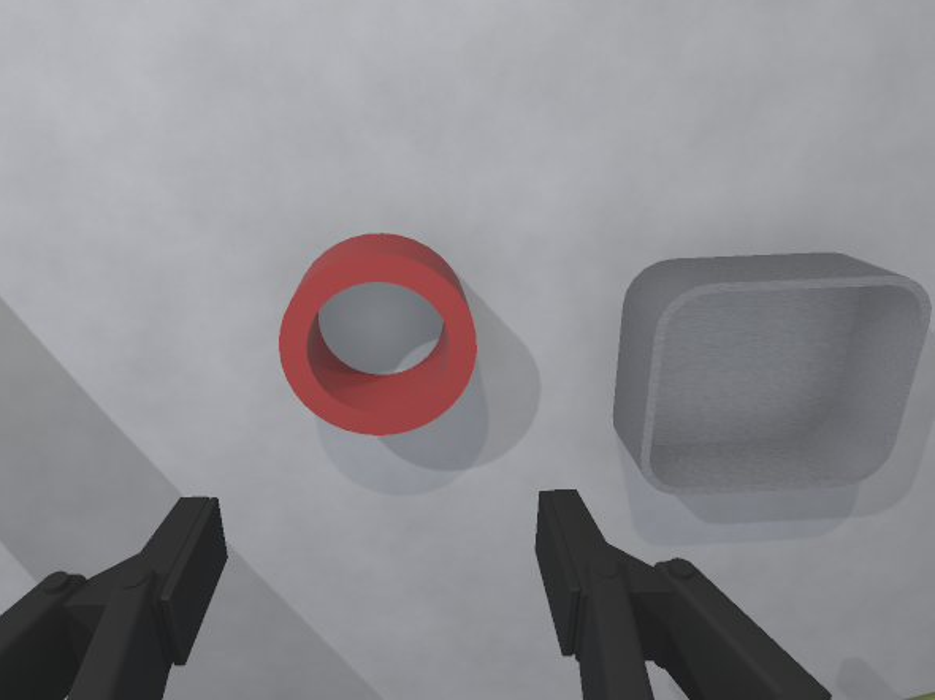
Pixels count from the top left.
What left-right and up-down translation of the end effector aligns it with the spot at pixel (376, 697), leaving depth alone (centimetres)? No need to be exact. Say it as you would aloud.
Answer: two centimetres to the left, then thirty-five centimetres down
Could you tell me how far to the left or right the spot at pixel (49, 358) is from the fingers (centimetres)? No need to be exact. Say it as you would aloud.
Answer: twenty-one centimetres to the left
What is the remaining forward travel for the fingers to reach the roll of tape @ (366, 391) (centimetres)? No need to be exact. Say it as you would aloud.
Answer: nineteen centimetres
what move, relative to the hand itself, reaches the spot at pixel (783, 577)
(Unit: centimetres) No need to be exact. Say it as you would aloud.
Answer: twenty-eight centimetres to the right, then twenty-four centimetres down, then twenty-two centimetres forward
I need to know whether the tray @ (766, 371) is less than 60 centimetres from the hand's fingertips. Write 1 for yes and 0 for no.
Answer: 1
